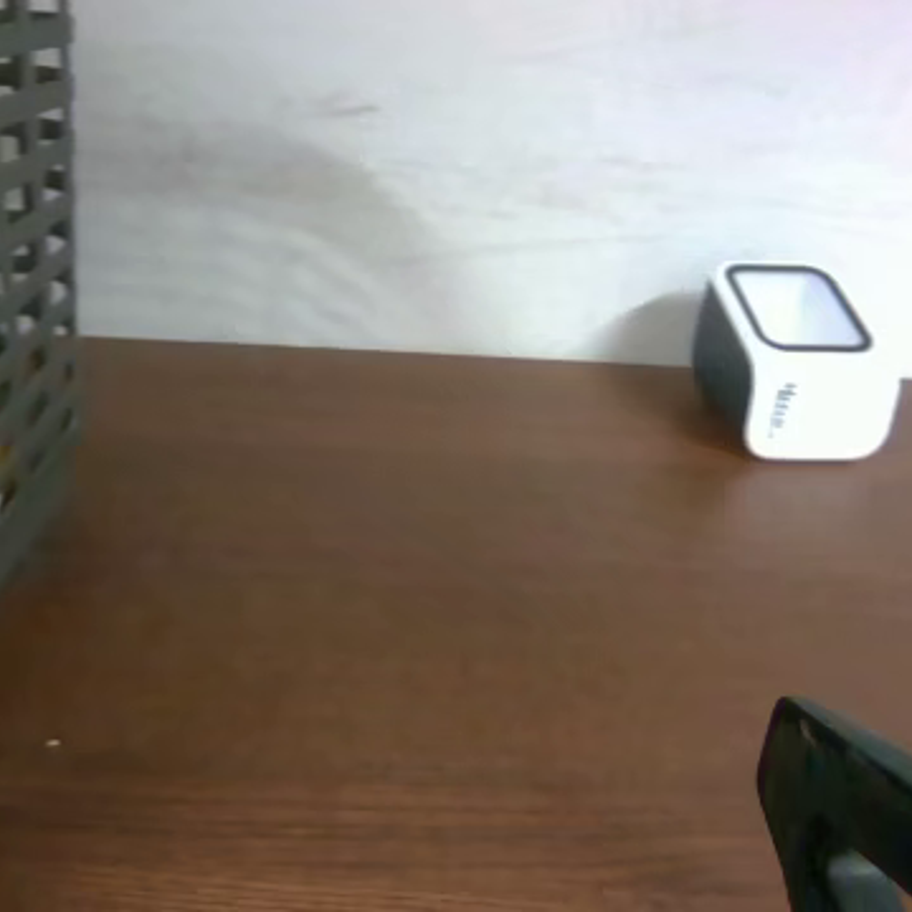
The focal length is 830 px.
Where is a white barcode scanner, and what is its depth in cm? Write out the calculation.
Location: (796, 376)
Opposite edges: (695, 362), (887, 362)
Apparent size = 887 - 695 = 192 px
Real size ≈ 11.9 cm
Depth = focal length · real size / apparent size = 830 · 11.9 / 192 = 51.4 cm
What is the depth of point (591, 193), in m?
0.566
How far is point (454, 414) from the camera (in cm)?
53.7
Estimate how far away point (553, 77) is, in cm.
53.1
